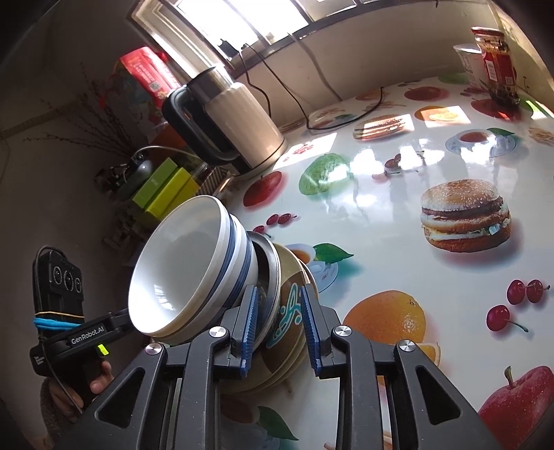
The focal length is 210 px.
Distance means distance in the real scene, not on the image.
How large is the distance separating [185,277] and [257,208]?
0.631 ft

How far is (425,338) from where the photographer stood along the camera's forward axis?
10.5 cm

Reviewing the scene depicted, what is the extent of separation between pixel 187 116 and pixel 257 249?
281 mm

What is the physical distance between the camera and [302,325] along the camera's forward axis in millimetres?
132

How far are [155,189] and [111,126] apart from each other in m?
0.550

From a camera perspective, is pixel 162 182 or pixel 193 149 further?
pixel 162 182

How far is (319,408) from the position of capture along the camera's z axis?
4.50 inches

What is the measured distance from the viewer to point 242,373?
64mm

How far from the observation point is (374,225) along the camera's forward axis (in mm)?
188

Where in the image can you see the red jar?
[497,62]

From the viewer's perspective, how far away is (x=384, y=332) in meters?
0.127

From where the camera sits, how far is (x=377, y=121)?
295 millimetres

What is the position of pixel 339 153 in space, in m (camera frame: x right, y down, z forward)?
(0.095, -0.125, 0.298)

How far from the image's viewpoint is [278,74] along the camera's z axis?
1.532ft

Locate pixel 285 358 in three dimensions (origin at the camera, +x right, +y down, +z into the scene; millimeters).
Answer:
(6, 82, 125)

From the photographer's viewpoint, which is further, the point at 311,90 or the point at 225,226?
the point at 311,90

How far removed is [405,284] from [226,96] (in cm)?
39.0

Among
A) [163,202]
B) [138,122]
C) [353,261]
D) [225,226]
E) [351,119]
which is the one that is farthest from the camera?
[138,122]
